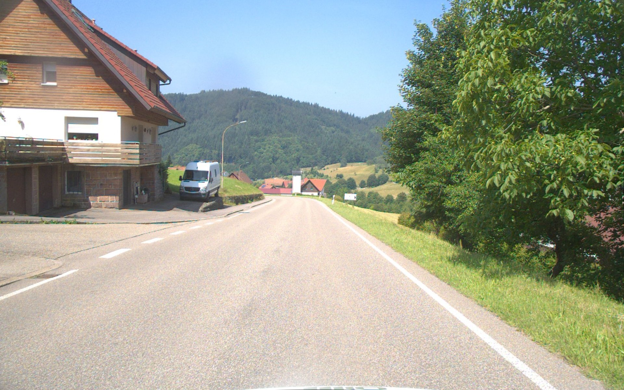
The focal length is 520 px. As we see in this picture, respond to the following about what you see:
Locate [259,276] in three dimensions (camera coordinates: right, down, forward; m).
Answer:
(-1.02, 1.43, 9.28)

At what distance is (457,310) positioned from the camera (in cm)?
685

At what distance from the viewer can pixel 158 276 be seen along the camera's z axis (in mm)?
9230

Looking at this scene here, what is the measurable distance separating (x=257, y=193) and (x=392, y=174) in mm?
48826

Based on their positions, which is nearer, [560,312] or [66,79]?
[560,312]

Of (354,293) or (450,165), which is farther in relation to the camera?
(450,165)

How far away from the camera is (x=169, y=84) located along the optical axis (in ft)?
119

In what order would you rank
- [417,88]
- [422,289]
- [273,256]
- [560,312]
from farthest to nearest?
[417,88]
[273,256]
[422,289]
[560,312]

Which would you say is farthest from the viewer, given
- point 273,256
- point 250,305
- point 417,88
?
point 417,88

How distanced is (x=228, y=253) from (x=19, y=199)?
50.4 feet

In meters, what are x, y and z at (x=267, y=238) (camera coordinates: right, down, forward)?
(-1.53, 1.40, 16.41)

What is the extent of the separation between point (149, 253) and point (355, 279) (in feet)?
17.5

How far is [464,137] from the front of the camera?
8.90 m

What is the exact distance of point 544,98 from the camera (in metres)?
9.47

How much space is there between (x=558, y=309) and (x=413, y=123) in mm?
17337

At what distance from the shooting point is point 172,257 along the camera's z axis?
1155cm

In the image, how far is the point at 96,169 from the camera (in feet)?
91.5

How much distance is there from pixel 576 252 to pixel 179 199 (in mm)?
28574

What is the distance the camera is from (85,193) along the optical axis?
27.9 meters

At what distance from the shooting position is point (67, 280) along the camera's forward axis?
8.72 meters

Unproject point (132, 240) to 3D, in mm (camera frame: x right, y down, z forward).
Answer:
(-5165, 1308, 14661)

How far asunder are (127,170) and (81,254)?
20.3 meters
